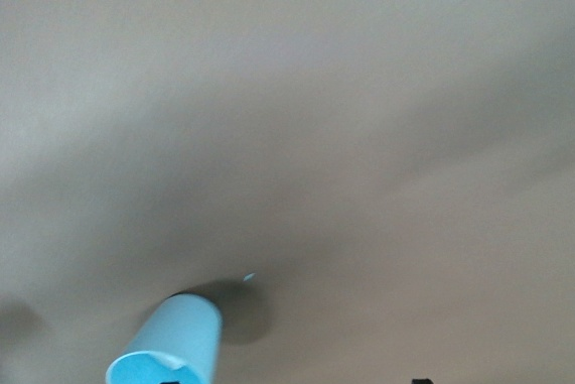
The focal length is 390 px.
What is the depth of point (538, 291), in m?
0.341
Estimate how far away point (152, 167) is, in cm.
29.1
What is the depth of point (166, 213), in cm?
30.9
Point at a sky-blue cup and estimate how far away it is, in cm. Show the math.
Pixel: (175, 347)
Edge pixels: (126, 346), (216, 361)
Span in pixels = √((216 − 126)² + (361 − 346)²) = 91 px
Physical span ≈ 6.2 cm
Depth = focal length × physical span ÷ span in pixels = 390 × 6.2 ÷ 91 = 26.6 cm
